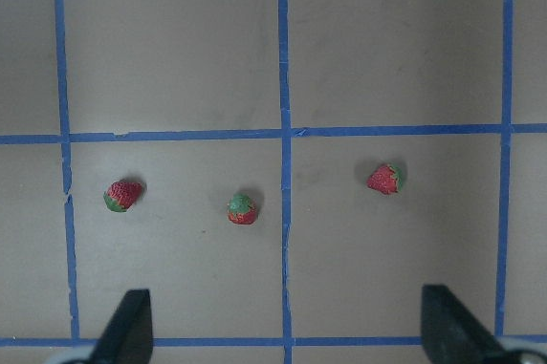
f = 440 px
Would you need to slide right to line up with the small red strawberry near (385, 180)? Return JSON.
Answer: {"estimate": true}
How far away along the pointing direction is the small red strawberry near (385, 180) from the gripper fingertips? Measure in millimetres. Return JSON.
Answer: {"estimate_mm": 297}
